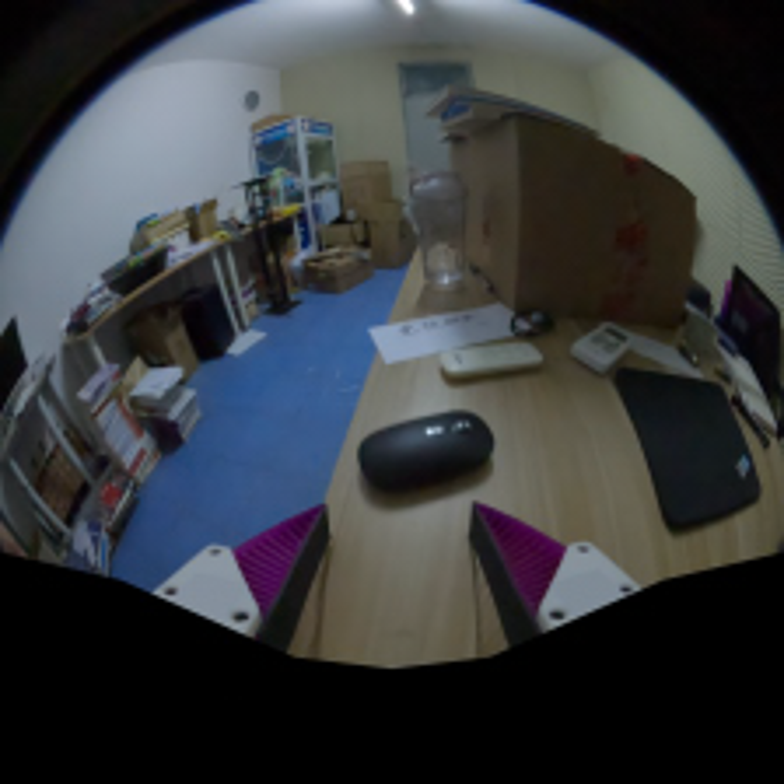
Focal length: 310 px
**Question:** Sanity check: how long is the dark grey mouse at <439, 446> really (cm)? Roughly is fine.
**Answer:** Approx. 10 cm

**Question:** Tell me the distance between the camera and the dark grey mouse at <439, 446>. Give it in cm. Roughly is fine.
**Answer:** Approx. 21 cm

**Question:** How much jaw opening does the dark grey mouse at <439, 446> require (cm)? Roughly is fine.
**Answer:** Approx. 5 cm

